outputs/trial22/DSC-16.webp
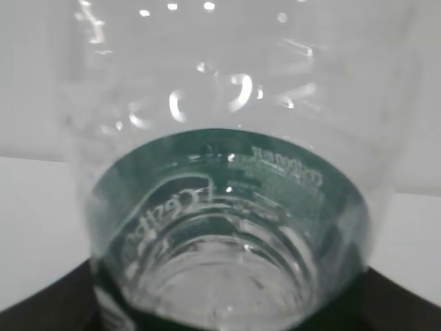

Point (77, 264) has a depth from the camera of 301 mm.
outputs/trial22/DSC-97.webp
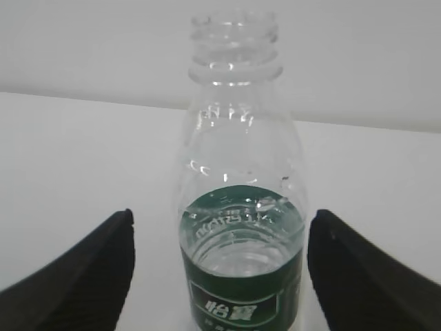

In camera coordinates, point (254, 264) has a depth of 143 mm.
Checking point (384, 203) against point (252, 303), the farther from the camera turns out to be point (384, 203).
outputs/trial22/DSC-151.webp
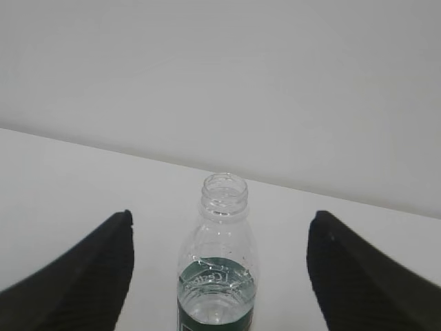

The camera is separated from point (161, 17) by 466 mm.
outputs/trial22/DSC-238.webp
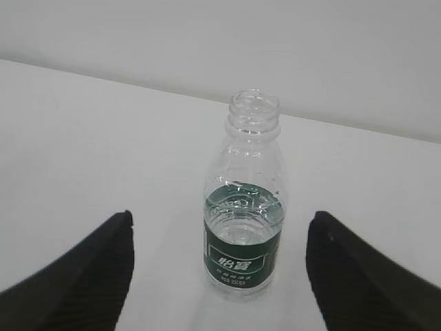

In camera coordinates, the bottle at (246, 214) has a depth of 227 mm.
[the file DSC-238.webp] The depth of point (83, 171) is 402 mm.
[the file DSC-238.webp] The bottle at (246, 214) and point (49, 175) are 277 mm apart.
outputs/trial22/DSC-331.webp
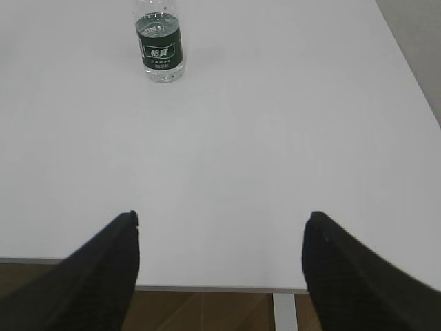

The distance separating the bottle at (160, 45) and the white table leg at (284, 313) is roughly 892 mm.
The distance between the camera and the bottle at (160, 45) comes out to 463 mm.
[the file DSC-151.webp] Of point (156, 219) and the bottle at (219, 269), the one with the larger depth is point (156, 219).
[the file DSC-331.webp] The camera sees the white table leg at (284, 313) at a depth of 1032 mm.
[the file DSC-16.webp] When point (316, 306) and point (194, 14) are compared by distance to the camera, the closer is point (316, 306).
